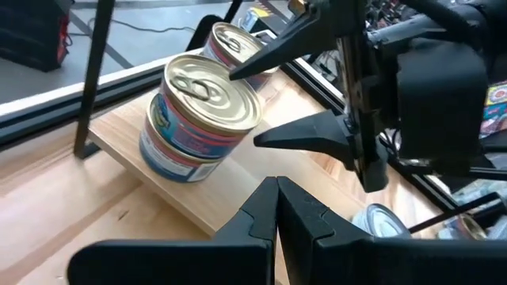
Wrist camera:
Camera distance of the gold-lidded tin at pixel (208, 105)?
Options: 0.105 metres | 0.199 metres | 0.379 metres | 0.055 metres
0.199 metres
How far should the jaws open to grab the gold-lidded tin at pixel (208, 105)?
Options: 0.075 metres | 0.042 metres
0.075 metres
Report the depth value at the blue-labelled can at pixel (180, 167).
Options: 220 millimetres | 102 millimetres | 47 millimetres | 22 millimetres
220 millimetres
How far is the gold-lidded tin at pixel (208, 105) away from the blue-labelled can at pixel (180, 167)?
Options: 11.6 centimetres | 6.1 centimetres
6.1 centimetres
